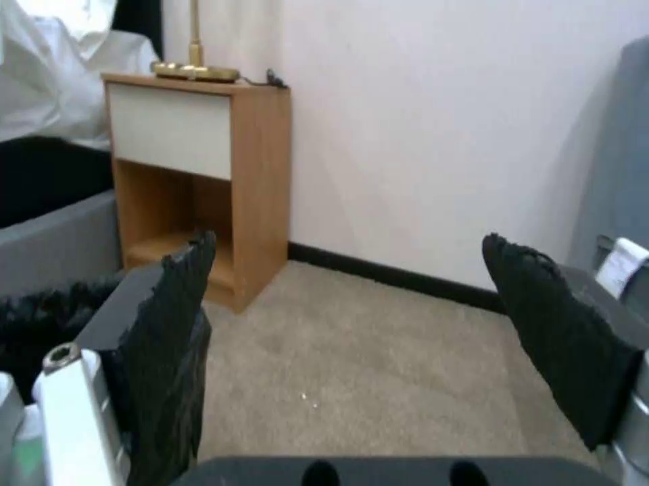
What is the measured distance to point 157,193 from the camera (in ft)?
3.46

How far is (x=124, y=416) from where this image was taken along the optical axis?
0.239ft

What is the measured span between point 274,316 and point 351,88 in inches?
21.67

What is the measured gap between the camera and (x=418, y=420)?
652 mm

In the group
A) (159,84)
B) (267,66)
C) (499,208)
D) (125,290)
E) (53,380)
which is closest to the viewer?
(53,380)

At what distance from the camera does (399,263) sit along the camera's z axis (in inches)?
41.22

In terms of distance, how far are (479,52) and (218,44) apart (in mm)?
806

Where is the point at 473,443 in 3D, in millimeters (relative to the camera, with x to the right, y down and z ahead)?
(282, 287, 623)

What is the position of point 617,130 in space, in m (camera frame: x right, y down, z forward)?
(0.633, -0.183, 0.709)

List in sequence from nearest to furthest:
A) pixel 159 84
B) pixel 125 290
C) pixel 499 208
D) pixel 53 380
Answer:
pixel 53 380 < pixel 125 290 < pixel 159 84 < pixel 499 208

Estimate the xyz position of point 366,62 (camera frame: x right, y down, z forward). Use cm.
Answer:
(11.9, -39.5, 95.6)

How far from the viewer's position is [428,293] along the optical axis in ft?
3.40

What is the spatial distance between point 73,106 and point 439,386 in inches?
39.61

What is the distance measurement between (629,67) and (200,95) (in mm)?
947

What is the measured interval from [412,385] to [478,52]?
0.66 meters

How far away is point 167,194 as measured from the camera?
1095mm

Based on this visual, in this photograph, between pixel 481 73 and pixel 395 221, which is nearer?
pixel 481 73

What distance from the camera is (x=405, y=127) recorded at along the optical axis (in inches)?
37.72

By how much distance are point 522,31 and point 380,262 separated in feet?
1.97

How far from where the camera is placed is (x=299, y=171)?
3.587 feet

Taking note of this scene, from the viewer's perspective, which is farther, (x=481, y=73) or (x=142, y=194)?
(x=142, y=194)

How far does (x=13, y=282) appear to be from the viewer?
705 millimetres
